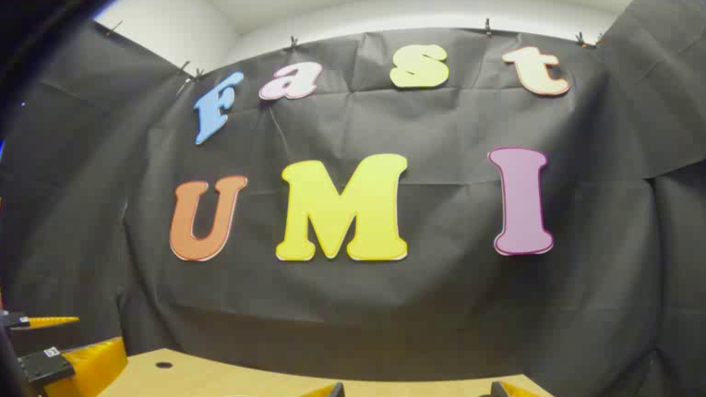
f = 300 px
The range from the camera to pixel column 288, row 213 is 0.811 m.
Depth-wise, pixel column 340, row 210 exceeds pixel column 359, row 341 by 0.131 m.
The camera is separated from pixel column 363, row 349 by 0.635 m.
